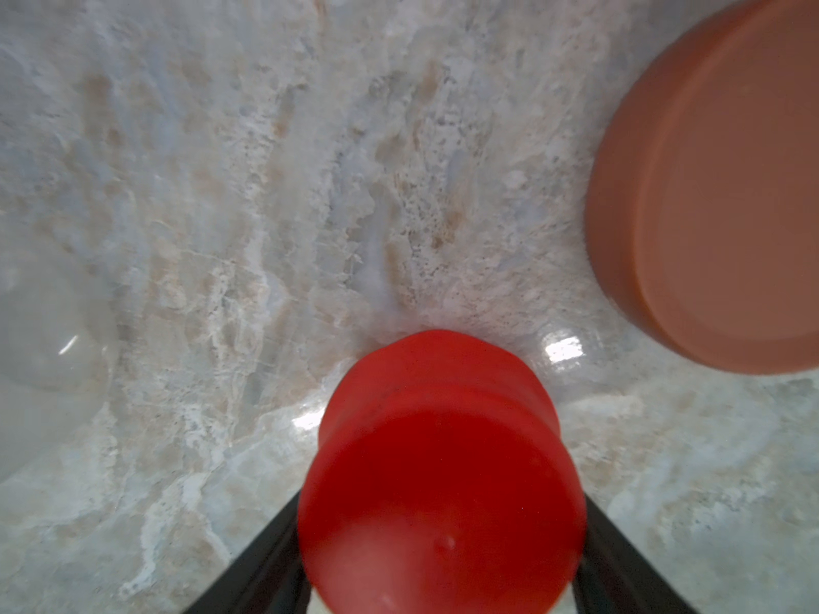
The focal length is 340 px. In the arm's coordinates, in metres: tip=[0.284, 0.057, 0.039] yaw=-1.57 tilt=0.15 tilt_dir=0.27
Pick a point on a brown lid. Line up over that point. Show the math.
Brown lid: at (772, 199)
Spot straight below the gripper: (451, 432)
Error right in the picture ~ 0.070 m
Error up in the picture ~ 0.076 m
Picture right, in the arm's axes = (cos(yaw), sin(yaw)) = (cos(-1.57), sin(-1.57)) = (0.001, -1.000)
Picture up, in the arm's axes = (-sin(yaw), cos(yaw)) = (1.000, 0.001)
Move = error right * picture right + error up * picture up = 0.070 * (0.001, -1.000) + 0.076 * (1.000, 0.001) = (0.076, -0.070) m
Goal = tip + move = (0.284, 0.057) + (0.076, -0.070) = (0.360, -0.013) m
Distance to move = sqrt(0.076**2 + (-0.070)**2) = 0.103 m
Already lined up (within 0.02 m)? 0.103 >= 0.02, so no
